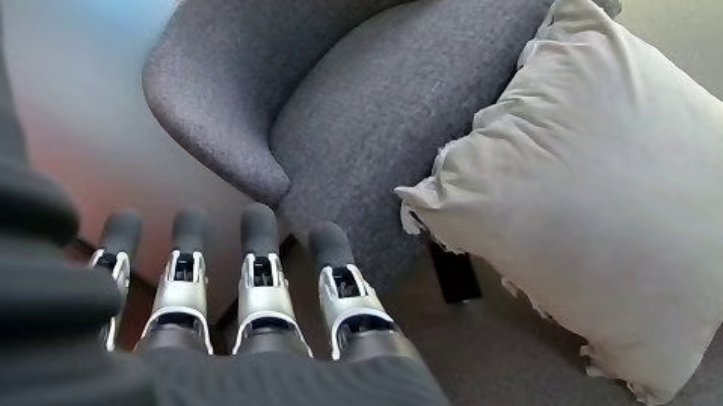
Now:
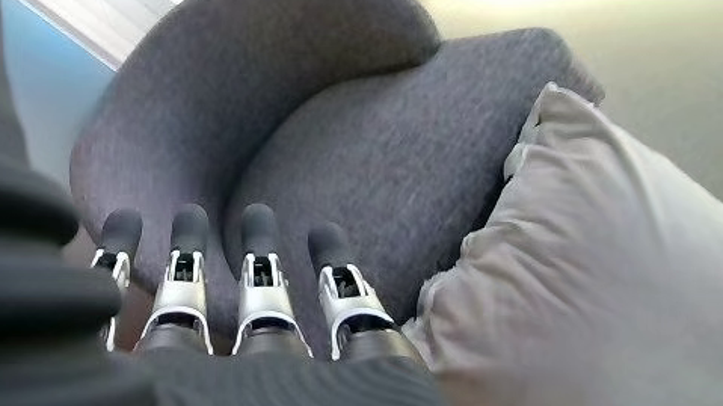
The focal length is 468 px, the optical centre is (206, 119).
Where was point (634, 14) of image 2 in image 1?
out of view
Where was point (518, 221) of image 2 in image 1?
[521, 96]
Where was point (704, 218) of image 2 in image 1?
[678, 91]
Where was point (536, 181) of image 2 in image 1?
[540, 65]
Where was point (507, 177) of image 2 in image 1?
[519, 67]
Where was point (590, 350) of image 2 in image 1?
[566, 186]
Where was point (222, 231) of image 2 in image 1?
[269, 138]
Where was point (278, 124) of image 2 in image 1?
[324, 51]
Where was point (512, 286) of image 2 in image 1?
[509, 143]
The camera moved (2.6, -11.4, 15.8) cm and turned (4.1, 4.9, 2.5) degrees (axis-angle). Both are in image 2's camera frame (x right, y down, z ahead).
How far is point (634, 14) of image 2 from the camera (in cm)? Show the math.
Same point in image 1: out of view, so can't triangulate
Depth ≈ 103.9 cm
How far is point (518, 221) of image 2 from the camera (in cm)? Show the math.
Same point in image 1: (521, 96)
Lens distortion: too large to triangulate
Depth ≈ 53.6 cm
